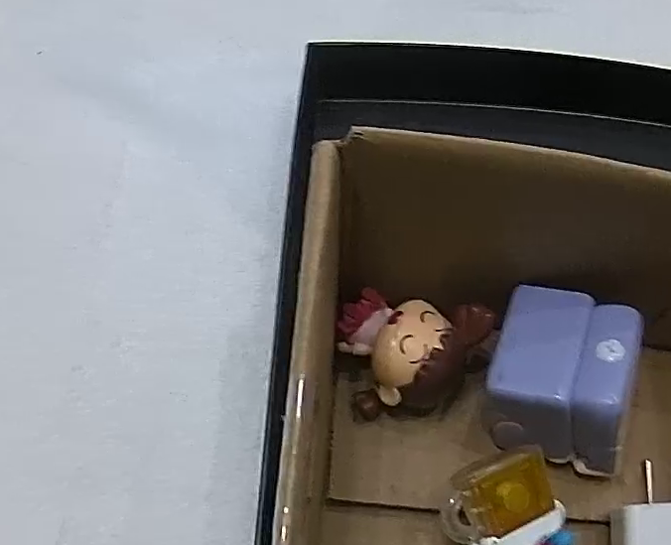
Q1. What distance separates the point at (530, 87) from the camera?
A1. 31.4 centimeters

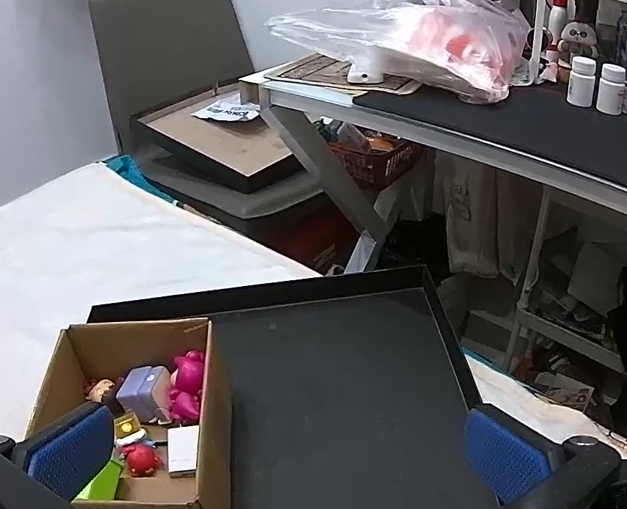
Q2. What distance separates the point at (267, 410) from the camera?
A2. 51.3 centimeters

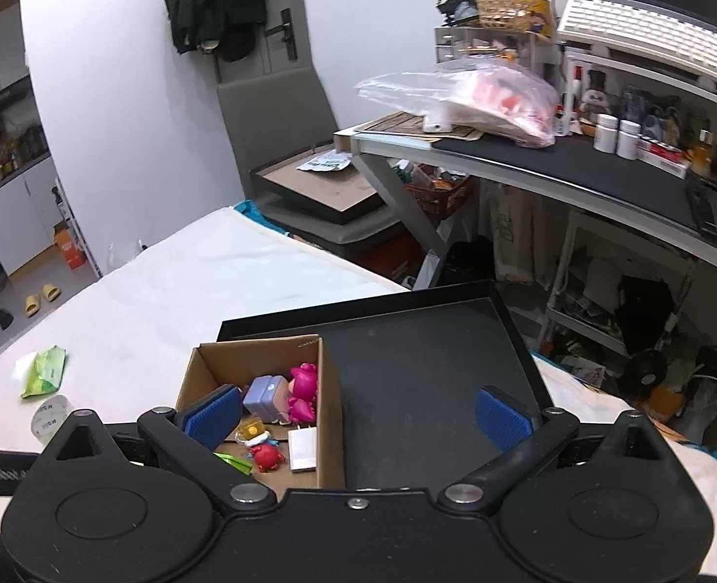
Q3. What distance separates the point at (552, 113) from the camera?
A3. 44.2 centimeters

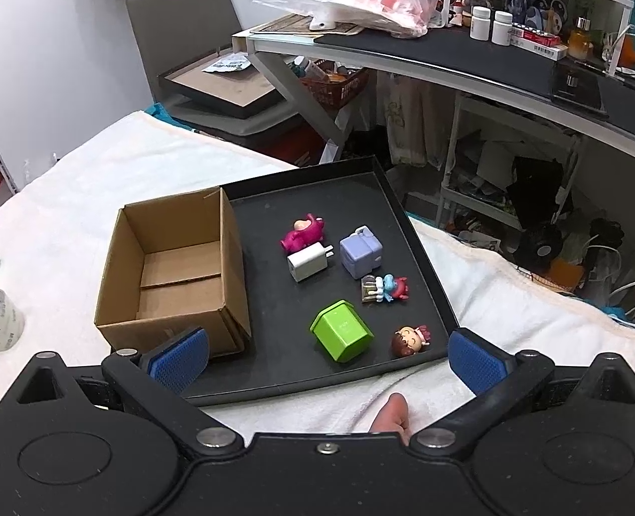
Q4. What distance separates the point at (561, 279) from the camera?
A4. 73.0 centimeters

